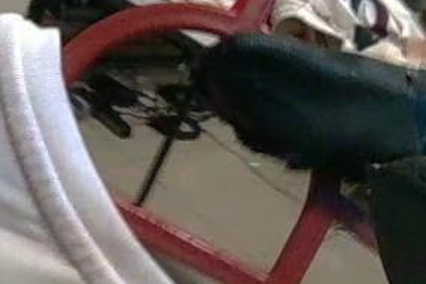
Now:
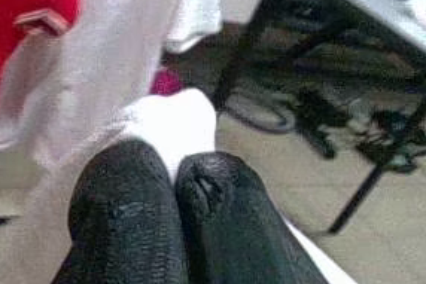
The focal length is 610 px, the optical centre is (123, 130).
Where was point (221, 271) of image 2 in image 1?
on the gripper
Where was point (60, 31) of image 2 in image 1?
out of view
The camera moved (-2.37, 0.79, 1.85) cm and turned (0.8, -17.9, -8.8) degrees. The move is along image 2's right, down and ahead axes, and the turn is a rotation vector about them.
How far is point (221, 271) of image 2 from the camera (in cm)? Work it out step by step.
Match in image 1: it moves with the camera, so can't triangulate
Depth by eye ≈ 6.7 cm
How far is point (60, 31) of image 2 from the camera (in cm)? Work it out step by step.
Match in image 1: out of view, so can't triangulate
Depth by eye ≈ 74.4 cm
